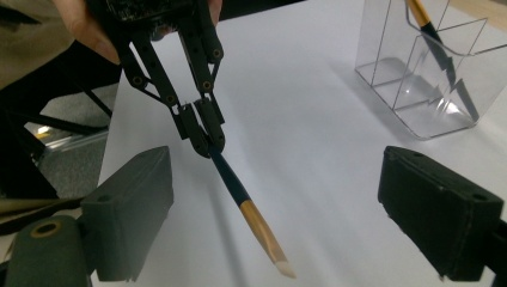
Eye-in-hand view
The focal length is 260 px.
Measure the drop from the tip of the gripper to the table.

About 0.105 m

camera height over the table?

About 0.195 m

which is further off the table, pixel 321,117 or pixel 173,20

Pixel 173,20

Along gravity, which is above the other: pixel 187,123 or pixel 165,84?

Pixel 165,84

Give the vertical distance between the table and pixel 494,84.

About 0.051 m

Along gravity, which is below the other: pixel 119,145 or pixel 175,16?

Pixel 119,145

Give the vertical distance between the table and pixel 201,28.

About 0.124 m

